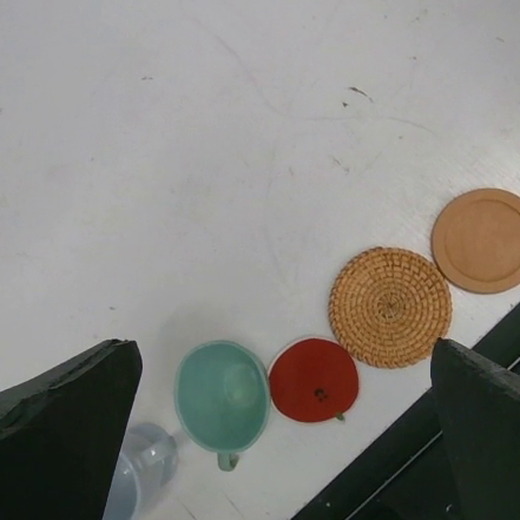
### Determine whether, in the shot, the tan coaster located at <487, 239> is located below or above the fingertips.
Above.

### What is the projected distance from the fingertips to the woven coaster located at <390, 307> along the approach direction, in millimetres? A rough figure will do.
Approximately 199 mm.

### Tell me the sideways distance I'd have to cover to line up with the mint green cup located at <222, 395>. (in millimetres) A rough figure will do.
Left: 60 mm.

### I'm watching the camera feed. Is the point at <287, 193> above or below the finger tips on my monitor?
Above.

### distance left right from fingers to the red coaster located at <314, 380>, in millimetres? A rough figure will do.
Right: 27 mm.

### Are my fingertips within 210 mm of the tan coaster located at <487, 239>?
No.

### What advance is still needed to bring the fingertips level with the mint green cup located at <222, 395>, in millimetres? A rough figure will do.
Approximately 152 mm.

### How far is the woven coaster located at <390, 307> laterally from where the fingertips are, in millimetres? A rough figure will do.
Right: 94 mm.

